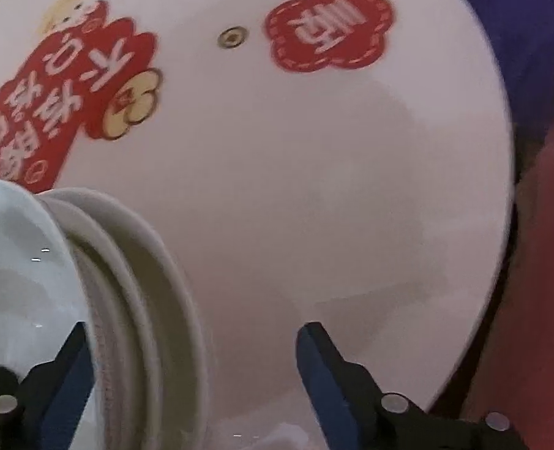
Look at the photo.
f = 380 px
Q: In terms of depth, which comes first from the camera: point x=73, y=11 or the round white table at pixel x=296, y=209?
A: The round white table at pixel x=296, y=209 is nearer.
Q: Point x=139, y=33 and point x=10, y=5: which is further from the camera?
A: It's point x=10, y=5.
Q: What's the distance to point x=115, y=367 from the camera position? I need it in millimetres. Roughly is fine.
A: It's roughly 78mm from the lens.
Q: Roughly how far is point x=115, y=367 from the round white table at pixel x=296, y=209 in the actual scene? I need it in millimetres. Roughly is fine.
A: About 99mm apart.
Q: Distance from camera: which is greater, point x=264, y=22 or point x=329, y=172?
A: It's point x=264, y=22.
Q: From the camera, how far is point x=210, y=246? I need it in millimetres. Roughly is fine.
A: The camera is 162mm from point x=210, y=246.
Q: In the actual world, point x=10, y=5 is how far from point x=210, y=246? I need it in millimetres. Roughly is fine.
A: They're about 399mm apart.
